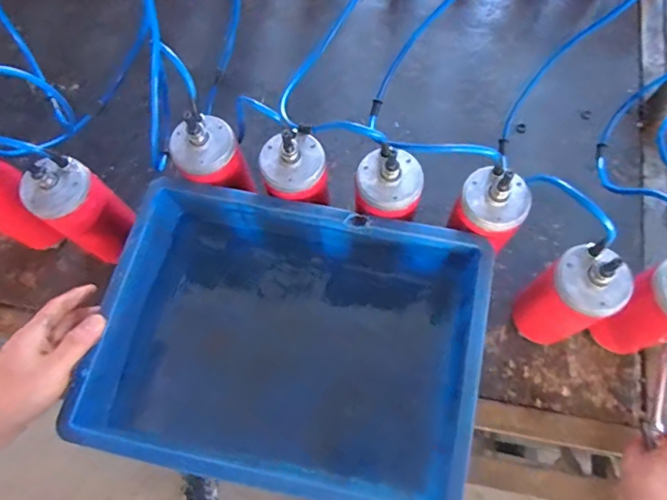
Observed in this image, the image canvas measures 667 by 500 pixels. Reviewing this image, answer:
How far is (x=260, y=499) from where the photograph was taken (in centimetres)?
125.1

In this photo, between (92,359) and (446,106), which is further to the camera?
(446,106)

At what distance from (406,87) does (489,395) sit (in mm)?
482

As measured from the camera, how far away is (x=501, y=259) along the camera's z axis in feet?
2.229

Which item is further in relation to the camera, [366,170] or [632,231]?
[632,231]

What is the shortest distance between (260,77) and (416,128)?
0.267 m

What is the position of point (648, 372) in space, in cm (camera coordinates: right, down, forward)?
(40.1, 15.5, 59.4)

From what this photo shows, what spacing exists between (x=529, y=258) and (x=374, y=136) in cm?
31.5

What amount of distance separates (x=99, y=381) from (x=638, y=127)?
31.76 inches

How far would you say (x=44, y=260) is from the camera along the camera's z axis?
0.691 meters

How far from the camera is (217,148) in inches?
21.66

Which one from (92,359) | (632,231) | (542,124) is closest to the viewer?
(92,359)

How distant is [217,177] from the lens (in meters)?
0.562

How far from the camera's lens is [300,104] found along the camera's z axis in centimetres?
74.8

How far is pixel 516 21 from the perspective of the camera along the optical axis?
0.805 m

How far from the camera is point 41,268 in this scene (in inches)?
27.17

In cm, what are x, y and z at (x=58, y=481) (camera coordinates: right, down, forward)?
(-71.3, 60.0, 126.7)

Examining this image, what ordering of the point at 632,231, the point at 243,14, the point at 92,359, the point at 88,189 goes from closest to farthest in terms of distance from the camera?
the point at 92,359
the point at 88,189
the point at 632,231
the point at 243,14

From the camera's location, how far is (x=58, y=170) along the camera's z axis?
53.8 centimetres

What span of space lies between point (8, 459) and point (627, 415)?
1398 millimetres

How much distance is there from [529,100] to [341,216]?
0.409 meters

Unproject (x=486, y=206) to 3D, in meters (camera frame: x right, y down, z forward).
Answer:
(0.164, -0.047, 0.510)

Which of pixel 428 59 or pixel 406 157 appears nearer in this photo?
pixel 406 157
